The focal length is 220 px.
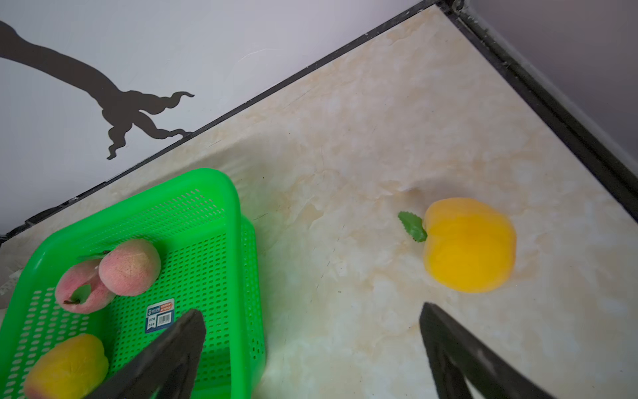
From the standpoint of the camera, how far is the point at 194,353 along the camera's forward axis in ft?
0.293

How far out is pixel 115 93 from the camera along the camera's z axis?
1.305 ft

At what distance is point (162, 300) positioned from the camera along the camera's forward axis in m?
0.342

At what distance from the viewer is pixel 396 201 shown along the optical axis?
0.277m

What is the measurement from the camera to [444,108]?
299mm

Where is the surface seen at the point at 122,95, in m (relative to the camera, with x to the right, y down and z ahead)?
(-0.342, -0.164, 0.404)

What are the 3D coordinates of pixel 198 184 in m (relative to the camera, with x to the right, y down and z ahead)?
(-0.142, -0.011, 0.280)

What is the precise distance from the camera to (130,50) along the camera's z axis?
1.158 ft

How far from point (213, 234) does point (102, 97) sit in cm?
31.2

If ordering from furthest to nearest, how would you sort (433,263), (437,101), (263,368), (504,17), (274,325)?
(504,17) → (437,101) → (274,325) → (263,368) → (433,263)

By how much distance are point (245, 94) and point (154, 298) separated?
0.375 metres

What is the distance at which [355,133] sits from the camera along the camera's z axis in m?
0.330

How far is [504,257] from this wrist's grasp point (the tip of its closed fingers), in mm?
167

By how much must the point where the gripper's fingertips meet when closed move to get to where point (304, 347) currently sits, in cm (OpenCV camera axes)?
(-0.9, 11.4, 16.0)

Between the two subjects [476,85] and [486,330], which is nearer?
[486,330]

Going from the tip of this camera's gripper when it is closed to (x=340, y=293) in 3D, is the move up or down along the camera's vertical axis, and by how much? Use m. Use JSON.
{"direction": "down", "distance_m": 0.059}

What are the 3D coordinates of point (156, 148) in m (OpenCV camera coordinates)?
(-0.352, -0.094, 0.505)

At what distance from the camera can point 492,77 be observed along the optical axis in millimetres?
290

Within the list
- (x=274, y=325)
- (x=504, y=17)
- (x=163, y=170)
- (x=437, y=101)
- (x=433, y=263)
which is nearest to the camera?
(x=433, y=263)

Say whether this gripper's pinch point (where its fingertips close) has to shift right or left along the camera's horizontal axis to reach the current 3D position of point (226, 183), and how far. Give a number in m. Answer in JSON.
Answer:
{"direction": "left", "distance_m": 0.100}

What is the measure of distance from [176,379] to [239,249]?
14.5 centimetres

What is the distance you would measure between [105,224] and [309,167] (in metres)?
0.298

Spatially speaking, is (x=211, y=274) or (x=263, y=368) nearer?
(x=263, y=368)

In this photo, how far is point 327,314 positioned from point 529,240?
0.222 meters

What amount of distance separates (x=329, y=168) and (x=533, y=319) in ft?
0.840

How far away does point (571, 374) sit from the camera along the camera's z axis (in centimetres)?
18.6

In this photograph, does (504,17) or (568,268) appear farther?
(504,17)
